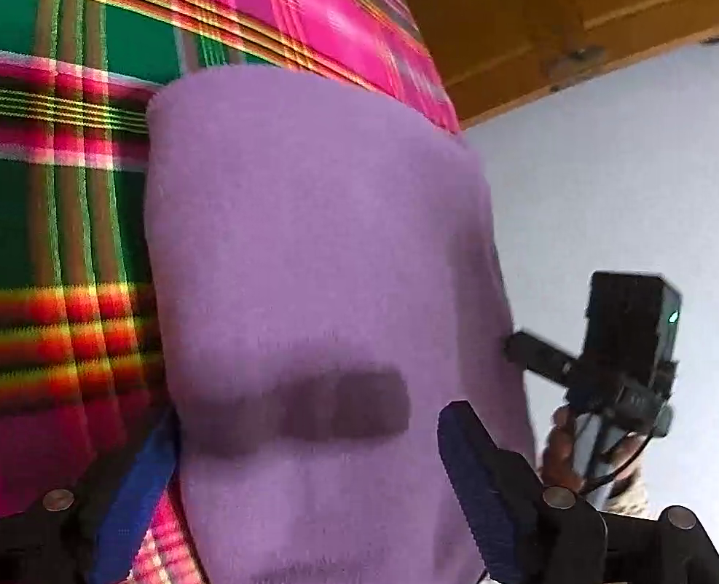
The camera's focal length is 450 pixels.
- d(the surface at (395, 93), the surface at (322, 553)): 33.4 cm
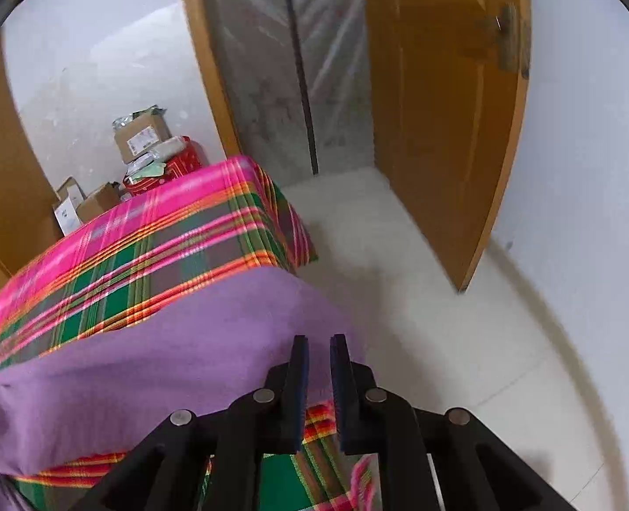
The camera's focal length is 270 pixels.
- d(the surface at (387, 278), the surface at (141, 200)): 92.8 cm
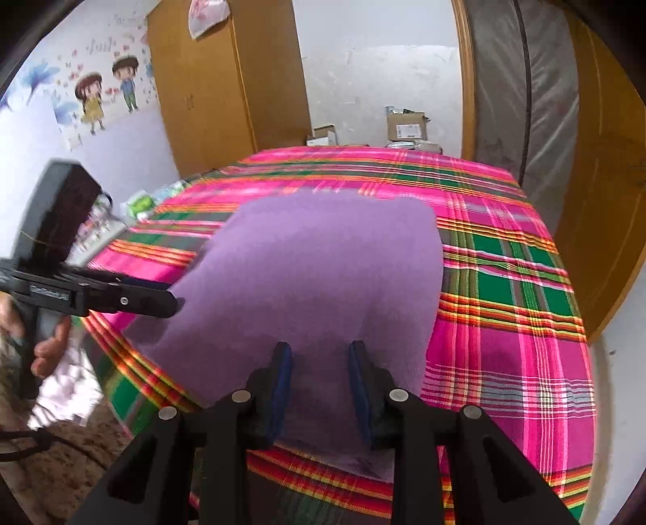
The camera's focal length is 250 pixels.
- d(the wooden wardrobe at (226, 81), the surface at (435, 103)): 107.4 cm
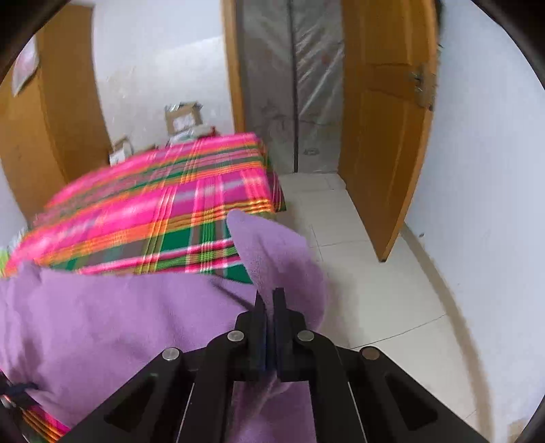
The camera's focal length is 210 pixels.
- d(the door at (382, 136), the surface at (367, 186)): 36.0 cm
